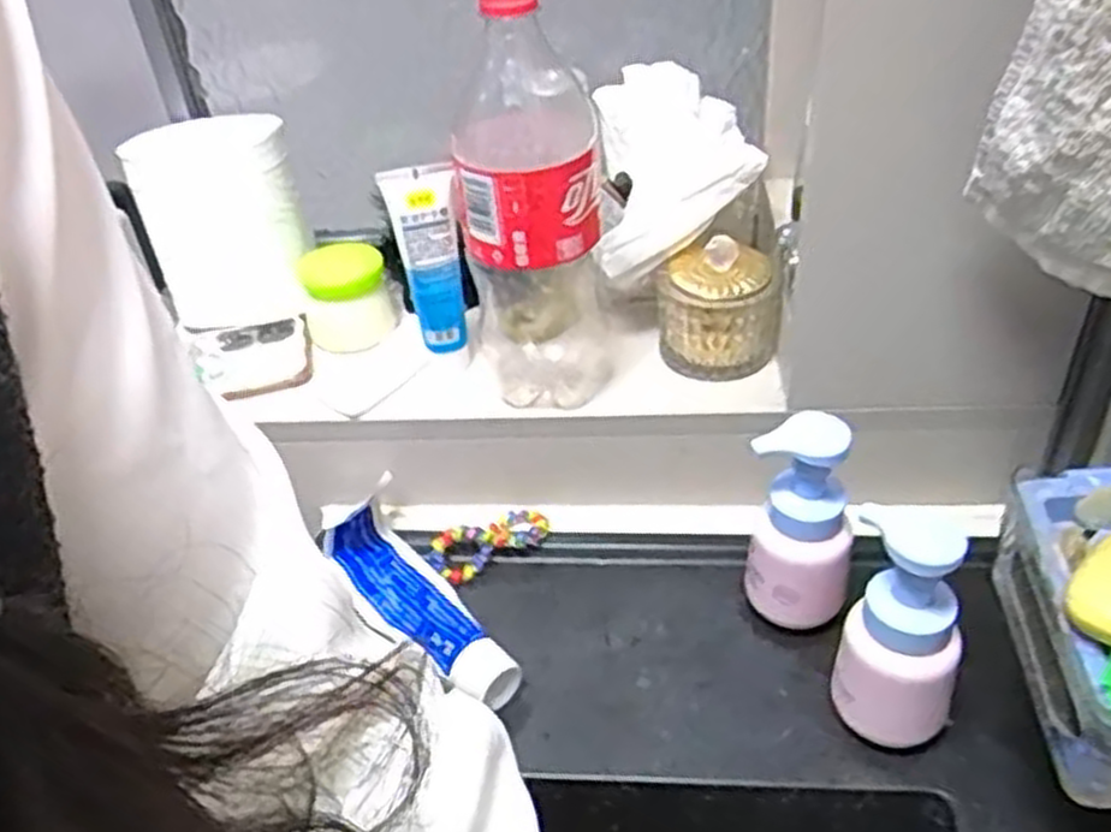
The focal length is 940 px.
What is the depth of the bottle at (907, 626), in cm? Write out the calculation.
Endpoints: (921, 512), (883, 747)
True size ≈ 11.9 cm
Size in pixels = sqrt((921 - 883)^2 + (747 - 512)^2) = 238 px
Distance from the camera = focal length * true size / size in pixels = 940 * 11.9 / 238 = 47.0 cm
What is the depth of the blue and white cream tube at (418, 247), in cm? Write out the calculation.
Endpoints: (414, 165), (438, 354)
True size ≈ 11.8 cm
Size in pixels = sqrt((438 - 414)^2 + (354 - 165)^2) = 191 px
Distance from the camera = focal length * true size / size in pixels = 940 * 11.8 / 191 = 58.1 cm
